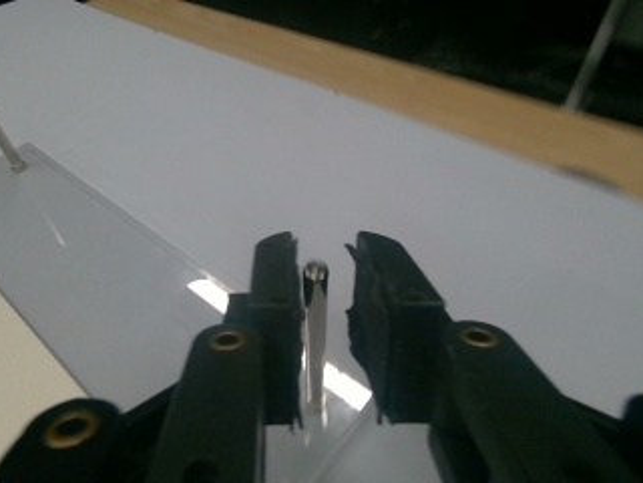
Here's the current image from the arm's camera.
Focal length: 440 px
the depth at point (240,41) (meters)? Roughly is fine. 0.40 m
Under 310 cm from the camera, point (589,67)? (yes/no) yes
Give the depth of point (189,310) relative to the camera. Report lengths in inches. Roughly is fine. 7 in
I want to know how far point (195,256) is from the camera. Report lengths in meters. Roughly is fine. 0.19 m
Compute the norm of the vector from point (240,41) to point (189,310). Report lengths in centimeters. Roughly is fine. 31 cm
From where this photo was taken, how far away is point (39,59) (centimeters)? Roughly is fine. 34 cm
